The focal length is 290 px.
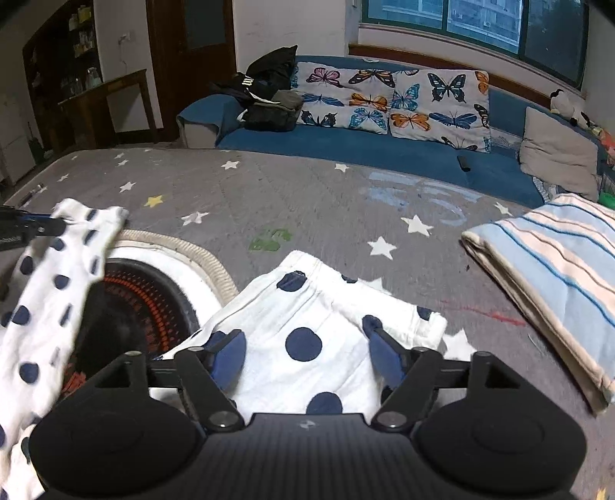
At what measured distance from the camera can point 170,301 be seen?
19.5cm

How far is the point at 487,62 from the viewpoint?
1.444 m

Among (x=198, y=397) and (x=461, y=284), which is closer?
(x=198, y=397)

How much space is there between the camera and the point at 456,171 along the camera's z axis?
1079 mm

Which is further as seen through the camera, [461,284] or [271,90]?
[271,90]

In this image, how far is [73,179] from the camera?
0.372m

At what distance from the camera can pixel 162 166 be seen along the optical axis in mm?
359

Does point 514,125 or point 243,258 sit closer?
point 243,258

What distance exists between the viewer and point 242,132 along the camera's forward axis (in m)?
1.297

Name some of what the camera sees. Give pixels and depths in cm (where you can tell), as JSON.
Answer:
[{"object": "grey star-print bed", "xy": [307, 200], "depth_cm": 27.9}, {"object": "striped blanket", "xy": [557, 269]}]

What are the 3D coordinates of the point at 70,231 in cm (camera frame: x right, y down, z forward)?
(-25.2, -3.6, 22.7)

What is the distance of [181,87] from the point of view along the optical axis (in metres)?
2.049

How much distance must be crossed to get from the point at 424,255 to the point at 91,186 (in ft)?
1.511

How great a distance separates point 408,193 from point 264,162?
0.179m

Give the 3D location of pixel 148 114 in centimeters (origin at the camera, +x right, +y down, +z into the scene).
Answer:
(-151.1, -144.2, 215.3)

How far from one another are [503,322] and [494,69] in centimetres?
237.6

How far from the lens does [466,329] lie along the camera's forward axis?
172 millimetres

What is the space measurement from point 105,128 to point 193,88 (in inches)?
48.20
